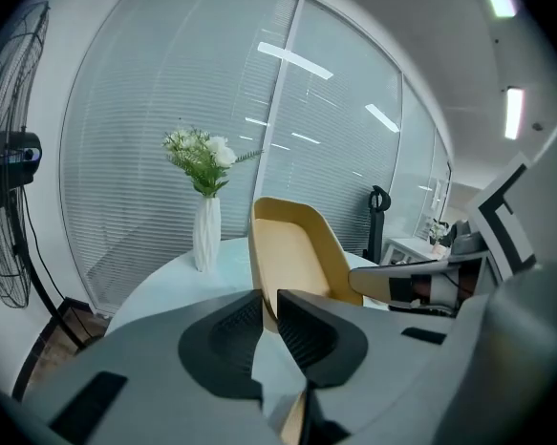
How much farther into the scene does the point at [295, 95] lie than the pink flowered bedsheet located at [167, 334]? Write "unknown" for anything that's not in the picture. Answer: unknown
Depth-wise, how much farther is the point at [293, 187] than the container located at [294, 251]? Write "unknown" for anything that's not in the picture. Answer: around 54.7 cm
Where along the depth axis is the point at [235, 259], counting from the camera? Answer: around 47.6 cm
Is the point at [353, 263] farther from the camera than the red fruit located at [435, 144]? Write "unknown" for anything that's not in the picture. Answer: unknown
